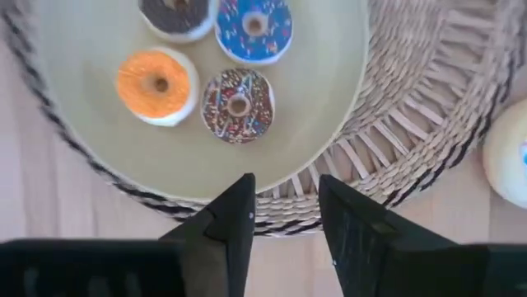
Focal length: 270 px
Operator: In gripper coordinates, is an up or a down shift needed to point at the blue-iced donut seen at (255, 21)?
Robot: Up
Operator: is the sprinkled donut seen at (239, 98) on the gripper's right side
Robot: Nope
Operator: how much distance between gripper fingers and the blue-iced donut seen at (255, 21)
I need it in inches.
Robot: About 4.4 in
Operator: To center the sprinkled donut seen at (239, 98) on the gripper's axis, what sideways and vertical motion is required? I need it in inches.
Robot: Left: 1.0 in, up: 1.0 in
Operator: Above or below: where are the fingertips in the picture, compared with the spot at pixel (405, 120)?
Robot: Below
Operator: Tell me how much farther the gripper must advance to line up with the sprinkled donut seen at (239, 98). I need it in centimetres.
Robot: About 7.3 cm
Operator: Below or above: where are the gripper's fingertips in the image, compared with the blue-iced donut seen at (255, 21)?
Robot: Below
